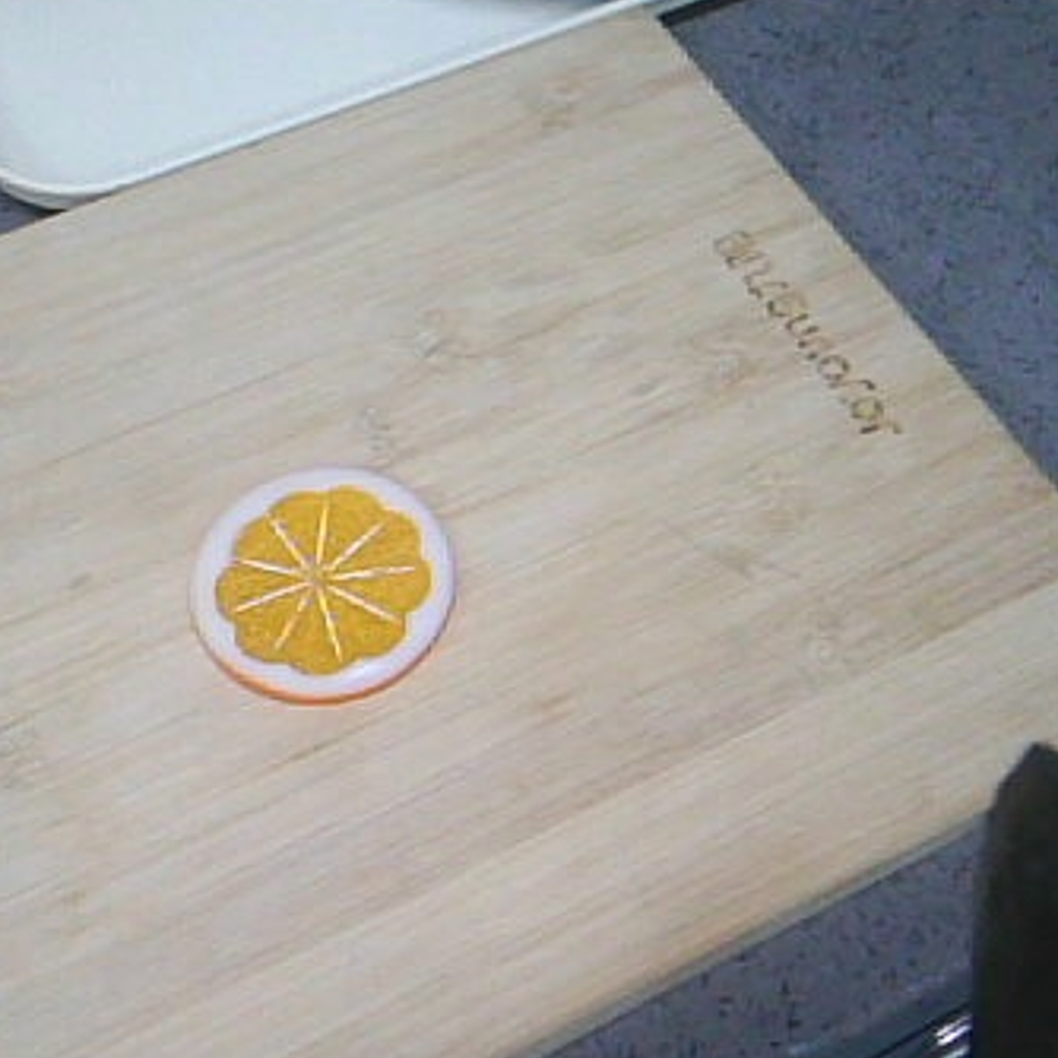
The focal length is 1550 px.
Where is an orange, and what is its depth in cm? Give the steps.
Pixel: (321, 584)
Endpoints: (194, 586), (451, 586)
Size in pixels = 451 - 194 = 257 px
Actual size ≈ 5.5 cm
Depth = focal length × actual size / size in pixels = 1550 × 5.5 / 257 = 33.2 cm
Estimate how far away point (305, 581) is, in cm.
33.5
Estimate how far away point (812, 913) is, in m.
0.31
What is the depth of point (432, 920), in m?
0.30
